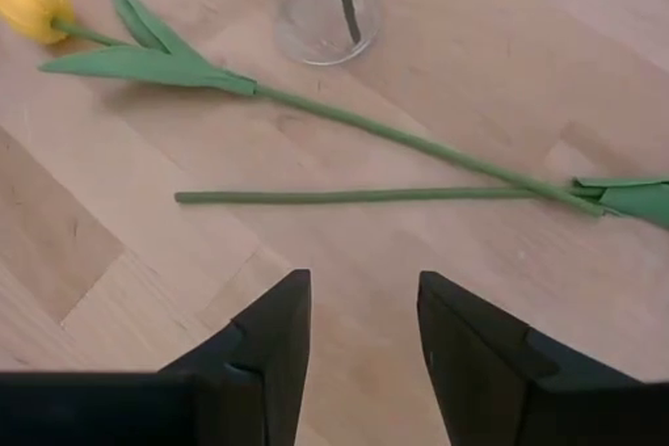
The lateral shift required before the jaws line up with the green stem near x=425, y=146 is 0.037 m right.
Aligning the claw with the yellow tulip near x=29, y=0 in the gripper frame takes 0.160 m left and 0.082 m up.
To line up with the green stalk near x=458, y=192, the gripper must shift right.
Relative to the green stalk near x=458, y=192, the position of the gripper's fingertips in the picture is lower.
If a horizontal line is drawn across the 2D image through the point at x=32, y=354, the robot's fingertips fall above it.
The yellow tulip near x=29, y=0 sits 0.210 m from the camera.
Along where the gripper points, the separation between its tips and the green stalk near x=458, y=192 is 0.094 m.
